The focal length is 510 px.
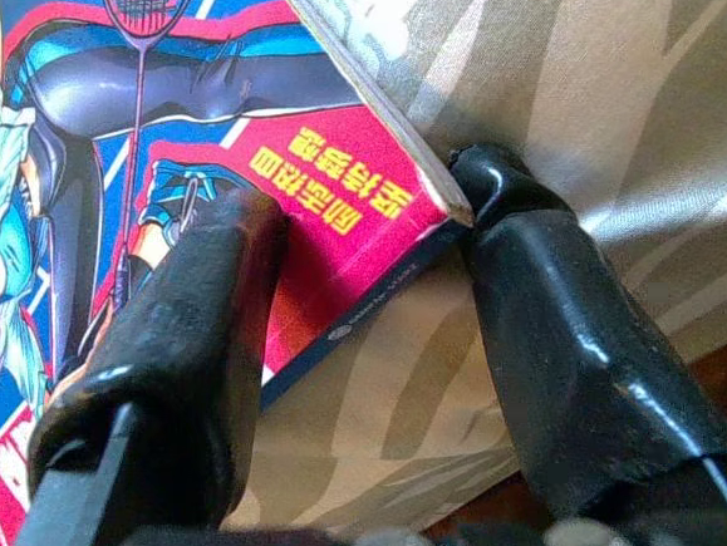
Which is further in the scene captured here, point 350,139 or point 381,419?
point 381,419

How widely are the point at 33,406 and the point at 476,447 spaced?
14.2 cm

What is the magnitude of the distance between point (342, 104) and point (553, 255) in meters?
0.048

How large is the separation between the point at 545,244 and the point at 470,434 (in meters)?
0.081

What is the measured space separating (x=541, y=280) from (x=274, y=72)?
7.0 centimetres

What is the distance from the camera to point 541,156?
91 millimetres

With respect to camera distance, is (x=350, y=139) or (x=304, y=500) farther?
(x=304, y=500)

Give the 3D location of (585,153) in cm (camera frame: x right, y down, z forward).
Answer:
(4.0, -2.2, 8.9)

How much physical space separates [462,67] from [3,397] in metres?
0.186

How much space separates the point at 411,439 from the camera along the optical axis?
134 mm

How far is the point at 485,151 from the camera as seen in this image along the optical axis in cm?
8.9

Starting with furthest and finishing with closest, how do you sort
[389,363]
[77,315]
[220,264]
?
1. [77,315]
2. [389,363]
3. [220,264]

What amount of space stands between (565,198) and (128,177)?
108 mm

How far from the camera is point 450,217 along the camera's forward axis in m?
0.080

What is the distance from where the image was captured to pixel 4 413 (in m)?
0.176

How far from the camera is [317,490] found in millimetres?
149

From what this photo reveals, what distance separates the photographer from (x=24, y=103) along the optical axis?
0.506 feet

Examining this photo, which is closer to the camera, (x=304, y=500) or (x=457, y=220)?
(x=457, y=220)

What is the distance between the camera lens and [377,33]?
0.311ft

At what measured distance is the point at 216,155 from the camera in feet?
0.368

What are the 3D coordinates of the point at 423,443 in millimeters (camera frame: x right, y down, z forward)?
(16, 46, 136)

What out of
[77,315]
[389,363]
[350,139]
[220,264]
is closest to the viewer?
[220,264]

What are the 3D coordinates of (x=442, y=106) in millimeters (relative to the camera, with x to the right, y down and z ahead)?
(15, -31, 93)
